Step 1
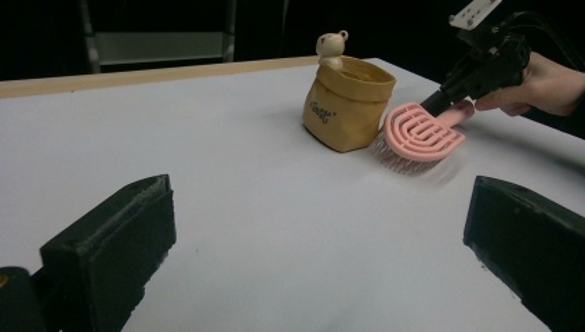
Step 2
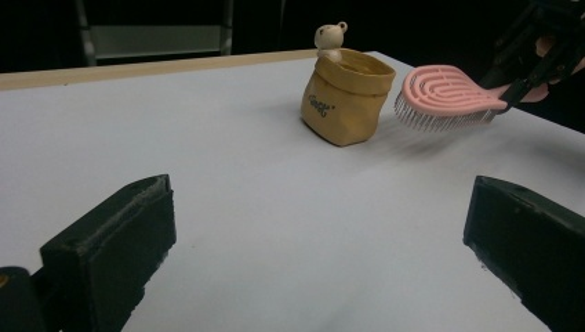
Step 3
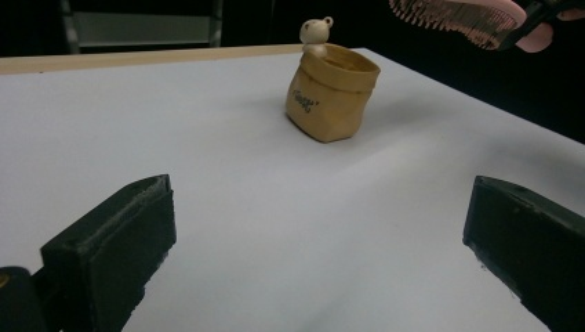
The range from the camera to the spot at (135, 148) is 23.7cm.
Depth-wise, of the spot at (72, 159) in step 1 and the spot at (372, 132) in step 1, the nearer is the spot at (72, 159) in step 1.
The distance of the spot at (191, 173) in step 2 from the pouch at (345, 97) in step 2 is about 15.1cm.
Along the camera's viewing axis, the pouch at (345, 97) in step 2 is 27.6cm out.
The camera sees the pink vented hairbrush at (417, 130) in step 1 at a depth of 31.0cm.
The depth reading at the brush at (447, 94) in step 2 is 29.6cm.
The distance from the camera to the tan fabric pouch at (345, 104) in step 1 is 28.1cm.
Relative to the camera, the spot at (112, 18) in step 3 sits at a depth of 138.7cm.
